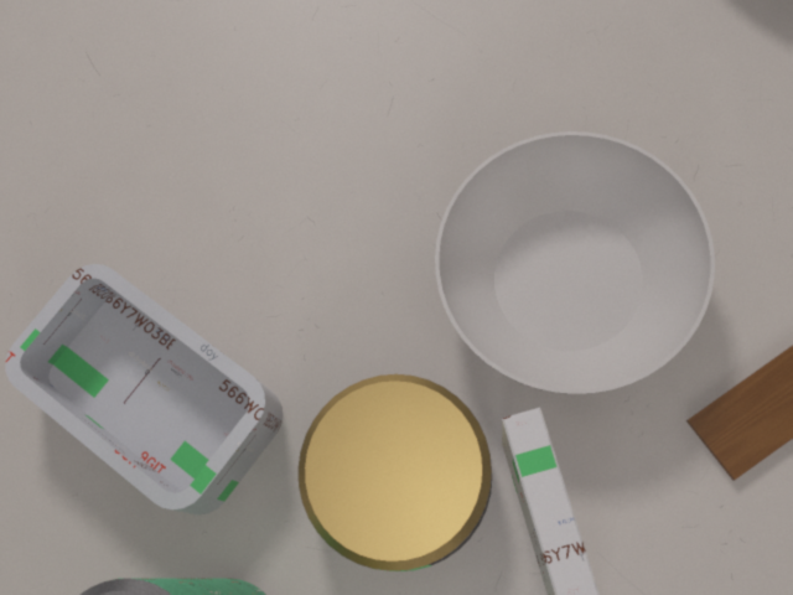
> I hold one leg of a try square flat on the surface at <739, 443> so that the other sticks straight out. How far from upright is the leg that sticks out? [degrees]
about 0 degrees
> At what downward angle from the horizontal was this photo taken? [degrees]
about 73 degrees
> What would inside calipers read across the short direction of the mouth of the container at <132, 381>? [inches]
about 2.2 in
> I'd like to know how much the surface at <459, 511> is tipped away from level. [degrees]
about 0 degrees
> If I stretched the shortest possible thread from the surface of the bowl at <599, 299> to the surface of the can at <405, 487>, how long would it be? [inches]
about 0.8 in
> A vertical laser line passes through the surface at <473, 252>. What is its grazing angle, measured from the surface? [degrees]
about 47 degrees
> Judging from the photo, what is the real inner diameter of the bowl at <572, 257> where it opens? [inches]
about 4.7 in
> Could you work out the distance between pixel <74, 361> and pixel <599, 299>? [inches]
about 10.1 in
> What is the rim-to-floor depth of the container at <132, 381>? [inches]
about 1.2 in
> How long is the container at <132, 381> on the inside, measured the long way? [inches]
about 4.1 in
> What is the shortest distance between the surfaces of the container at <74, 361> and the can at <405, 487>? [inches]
about 0.8 in
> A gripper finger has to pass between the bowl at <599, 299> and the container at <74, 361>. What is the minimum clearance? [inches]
about 3.5 in
